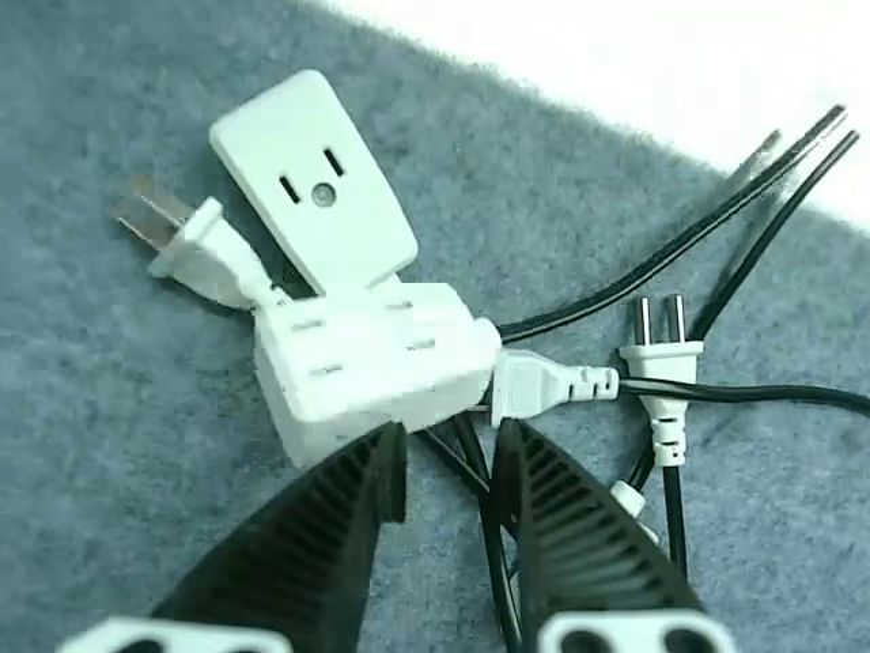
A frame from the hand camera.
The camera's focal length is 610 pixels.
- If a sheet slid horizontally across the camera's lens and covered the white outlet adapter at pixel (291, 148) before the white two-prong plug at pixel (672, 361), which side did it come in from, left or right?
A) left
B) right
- A)
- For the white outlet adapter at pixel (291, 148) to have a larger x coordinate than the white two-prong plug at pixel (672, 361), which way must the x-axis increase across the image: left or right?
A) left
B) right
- A)
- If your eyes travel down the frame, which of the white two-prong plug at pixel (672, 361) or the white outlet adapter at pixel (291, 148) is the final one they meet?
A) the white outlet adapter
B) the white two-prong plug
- B)
